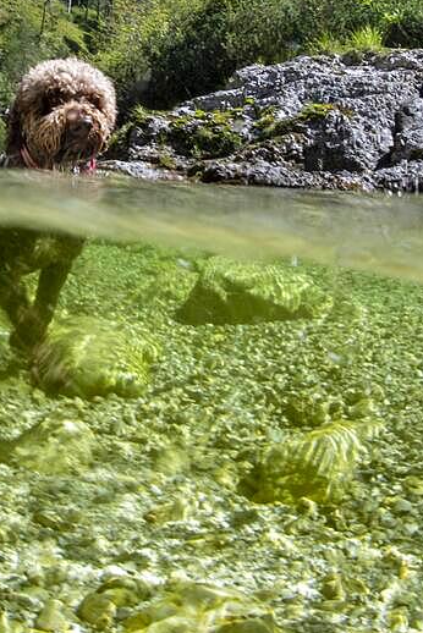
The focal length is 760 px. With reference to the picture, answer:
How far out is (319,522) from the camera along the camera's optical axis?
1.70 metres

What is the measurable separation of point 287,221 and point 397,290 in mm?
3113

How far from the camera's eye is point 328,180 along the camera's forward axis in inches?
563

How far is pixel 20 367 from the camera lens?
2432 millimetres

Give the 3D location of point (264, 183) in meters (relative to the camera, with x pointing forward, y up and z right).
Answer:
(14.07, 2.46, 0.97)

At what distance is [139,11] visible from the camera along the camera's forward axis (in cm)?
5572

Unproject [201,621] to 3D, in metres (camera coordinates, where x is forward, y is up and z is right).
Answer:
(1.36, -0.53, -0.02)

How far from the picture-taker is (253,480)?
6.18 feet

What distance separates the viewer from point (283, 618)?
1.39 m

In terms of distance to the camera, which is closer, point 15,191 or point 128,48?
point 15,191

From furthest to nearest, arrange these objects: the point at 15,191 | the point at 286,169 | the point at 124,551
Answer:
the point at 286,169 > the point at 15,191 > the point at 124,551

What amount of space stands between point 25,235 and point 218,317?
1396mm

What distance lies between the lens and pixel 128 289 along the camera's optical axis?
3.15 m

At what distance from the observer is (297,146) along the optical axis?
1486 centimetres

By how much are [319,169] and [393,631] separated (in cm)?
1394

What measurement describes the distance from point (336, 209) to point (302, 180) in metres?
6.02

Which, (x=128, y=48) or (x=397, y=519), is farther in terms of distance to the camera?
(x=128, y=48)

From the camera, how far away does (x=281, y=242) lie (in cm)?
454

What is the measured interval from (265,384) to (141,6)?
2436 inches

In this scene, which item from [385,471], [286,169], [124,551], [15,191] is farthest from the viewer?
[286,169]

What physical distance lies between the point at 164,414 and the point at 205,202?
602cm

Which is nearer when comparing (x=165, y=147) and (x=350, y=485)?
(x=350, y=485)

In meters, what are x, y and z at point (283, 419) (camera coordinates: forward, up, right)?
(2.19, -0.29, 0.20)
